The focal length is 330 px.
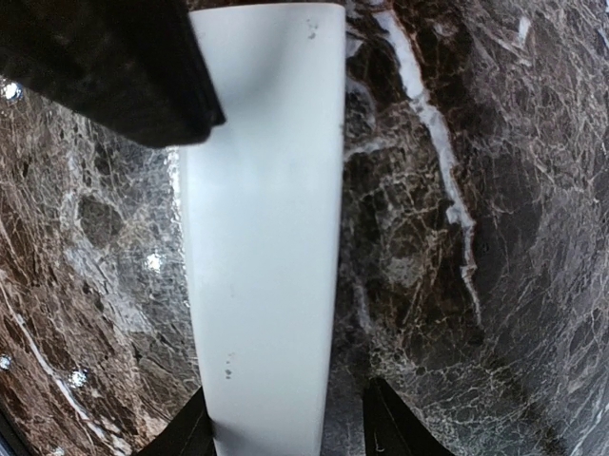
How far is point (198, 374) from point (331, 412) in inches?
1.84

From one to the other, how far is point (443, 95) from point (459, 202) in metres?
0.028

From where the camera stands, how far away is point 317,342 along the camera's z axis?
64 mm

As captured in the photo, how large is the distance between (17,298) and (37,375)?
0.139 feet

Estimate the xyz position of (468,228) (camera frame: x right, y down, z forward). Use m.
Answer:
(0.047, 0.000, 0.080)

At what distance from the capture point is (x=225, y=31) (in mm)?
46

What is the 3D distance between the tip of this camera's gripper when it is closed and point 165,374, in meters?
0.046

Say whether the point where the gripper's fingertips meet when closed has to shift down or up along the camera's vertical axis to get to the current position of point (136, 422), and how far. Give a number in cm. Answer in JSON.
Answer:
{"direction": "down", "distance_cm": 2.9}

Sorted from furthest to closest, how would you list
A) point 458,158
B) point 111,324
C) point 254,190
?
point 111,324
point 458,158
point 254,190

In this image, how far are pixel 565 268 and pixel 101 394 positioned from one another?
0.179 metres

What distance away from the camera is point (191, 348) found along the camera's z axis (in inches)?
3.75

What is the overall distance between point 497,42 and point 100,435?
21.6cm

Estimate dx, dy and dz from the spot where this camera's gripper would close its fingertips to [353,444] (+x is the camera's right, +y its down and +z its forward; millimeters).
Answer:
(21, 28, 9)

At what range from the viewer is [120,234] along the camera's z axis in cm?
8.7

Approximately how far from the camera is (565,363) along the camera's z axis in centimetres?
8.9

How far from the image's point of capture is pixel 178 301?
0.091 m

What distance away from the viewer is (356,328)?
8.9 centimetres

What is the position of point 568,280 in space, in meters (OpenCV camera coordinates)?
(0.090, 0.017, 0.081)

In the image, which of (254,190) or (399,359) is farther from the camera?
(399,359)

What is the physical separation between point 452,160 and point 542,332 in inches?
2.77

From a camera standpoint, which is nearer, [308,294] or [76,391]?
[308,294]

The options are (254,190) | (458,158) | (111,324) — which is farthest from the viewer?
(111,324)

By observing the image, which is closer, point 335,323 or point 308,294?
point 308,294

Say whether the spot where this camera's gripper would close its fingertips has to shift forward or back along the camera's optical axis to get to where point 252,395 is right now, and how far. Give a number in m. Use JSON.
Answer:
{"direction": "back", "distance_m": 0.025}

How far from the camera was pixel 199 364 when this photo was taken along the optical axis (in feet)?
0.220

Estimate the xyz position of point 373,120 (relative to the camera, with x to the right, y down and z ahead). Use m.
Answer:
(0.019, -0.026, 0.075)

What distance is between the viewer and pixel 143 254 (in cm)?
8.8
